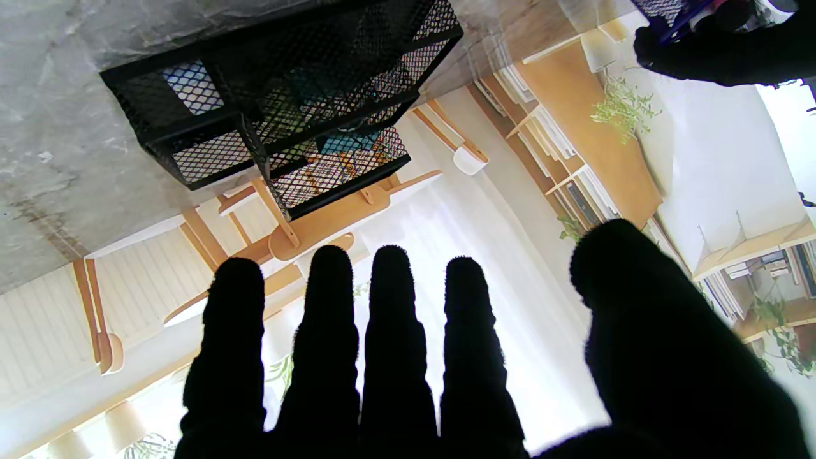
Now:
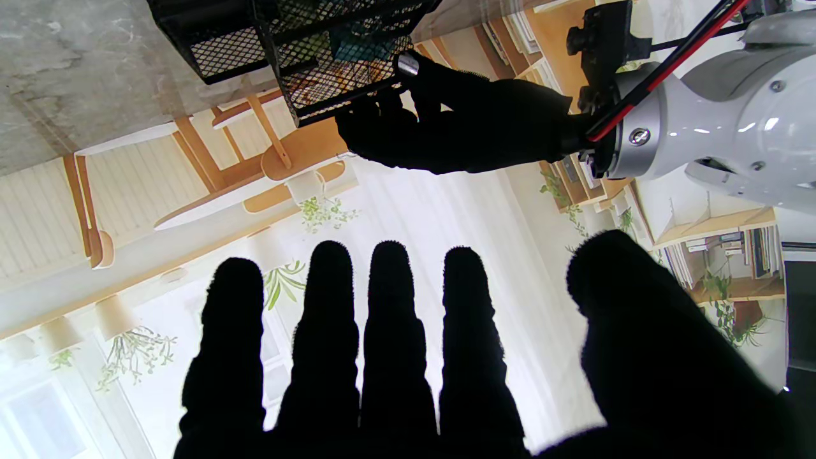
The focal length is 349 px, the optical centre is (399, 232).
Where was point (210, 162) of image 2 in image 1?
[218, 250]
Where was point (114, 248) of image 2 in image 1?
[124, 350]
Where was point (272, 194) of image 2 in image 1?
[282, 276]
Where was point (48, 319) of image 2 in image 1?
[57, 436]
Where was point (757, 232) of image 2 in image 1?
[800, 248]
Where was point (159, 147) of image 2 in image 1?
[166, 241]
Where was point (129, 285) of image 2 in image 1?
[140, 389]
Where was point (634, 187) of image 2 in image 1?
[658, 219]
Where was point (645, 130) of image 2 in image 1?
moved
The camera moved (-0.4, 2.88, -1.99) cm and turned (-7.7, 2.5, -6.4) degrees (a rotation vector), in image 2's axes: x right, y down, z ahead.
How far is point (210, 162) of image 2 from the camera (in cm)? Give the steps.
Same point in image 1: (218, 250)
Lens distortion: small
Corrected for the turn = (218, 250) rotated by (7.7, -2.5, 6.4) degrees = (199, 181)
Shift in y = 181 - 162 = 19 px
Pixels from centre = 181 - 232 = -51 px
Depth = (focal length × move down - pixels from centre × move ahead) / shift = (349 × 2.88 - (-51) × (-1.99)) / 19 = (1005.12 - 101.49) / 19 = 903.63 / 19 = 47.6 cm
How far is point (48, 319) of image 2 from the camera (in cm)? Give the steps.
Same point in image 1: (57, 436)
Lens distortion: too large to triangulate
Estimated depth ≈ 41.2 cm
